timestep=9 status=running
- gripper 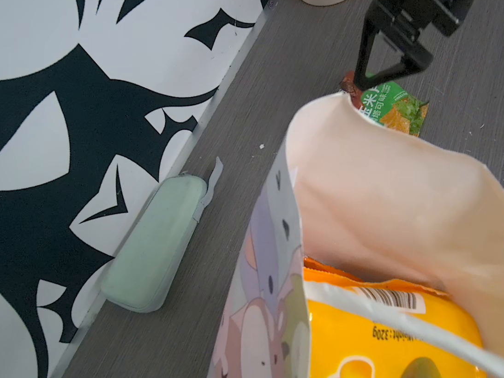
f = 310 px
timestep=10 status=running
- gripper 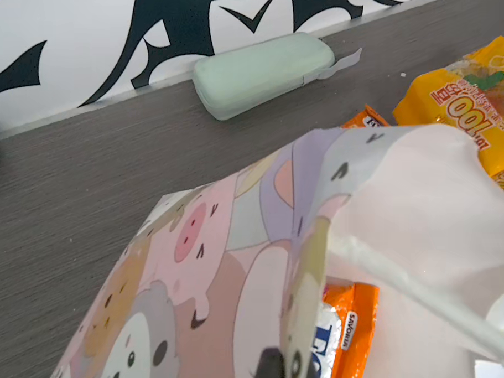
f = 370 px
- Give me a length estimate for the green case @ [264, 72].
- around 173 mm
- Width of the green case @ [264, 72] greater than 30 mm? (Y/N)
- Y
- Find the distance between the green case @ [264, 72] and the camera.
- around 450 mm
